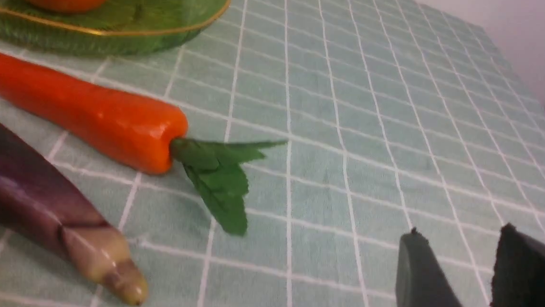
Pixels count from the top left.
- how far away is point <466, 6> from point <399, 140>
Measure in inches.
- 18.8 inches.
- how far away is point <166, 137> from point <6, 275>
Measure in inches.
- 4.1 inches.
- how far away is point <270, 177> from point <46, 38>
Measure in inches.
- 6.8 inches.
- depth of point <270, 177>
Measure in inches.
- 11.9 inches.
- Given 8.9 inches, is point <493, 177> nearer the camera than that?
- No.
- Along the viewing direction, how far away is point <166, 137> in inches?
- 10.2 inches.
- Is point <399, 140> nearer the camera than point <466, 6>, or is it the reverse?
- Point <399, 140>.
